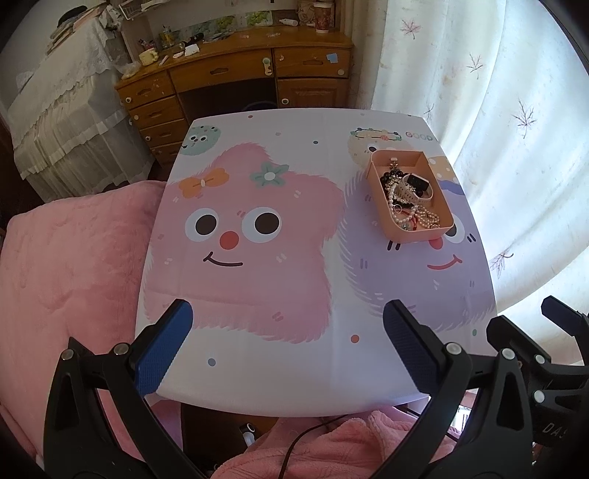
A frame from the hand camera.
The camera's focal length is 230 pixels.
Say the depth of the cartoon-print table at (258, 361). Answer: 11.3 in
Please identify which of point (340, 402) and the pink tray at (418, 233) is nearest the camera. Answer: point (340, 402)
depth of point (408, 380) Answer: 10.0 in
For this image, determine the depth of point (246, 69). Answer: 32.2 in
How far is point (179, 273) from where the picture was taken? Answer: 14.0 in
